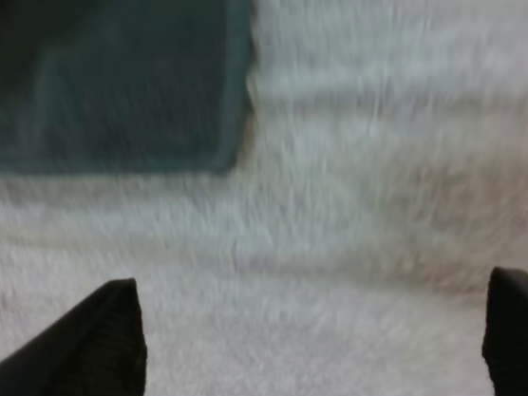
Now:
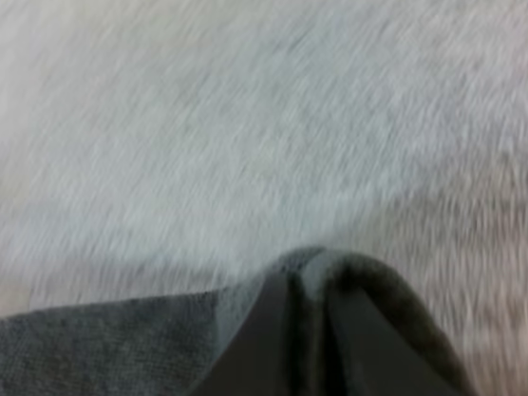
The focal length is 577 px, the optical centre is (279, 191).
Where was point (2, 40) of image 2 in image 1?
out of view
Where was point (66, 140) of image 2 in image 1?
out of view
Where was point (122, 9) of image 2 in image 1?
out of view
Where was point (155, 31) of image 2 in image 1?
out of view
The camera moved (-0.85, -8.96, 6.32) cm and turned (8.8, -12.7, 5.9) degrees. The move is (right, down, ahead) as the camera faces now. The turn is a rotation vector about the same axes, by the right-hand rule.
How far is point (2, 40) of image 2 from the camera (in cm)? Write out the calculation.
In image 1: out of view, so can't triangulate
Depth by eye ≈ 36.0 cm
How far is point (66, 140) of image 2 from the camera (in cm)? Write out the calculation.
In image 1: out of view, so can't triangulate
Depth by eye ≈ 31.3 cm
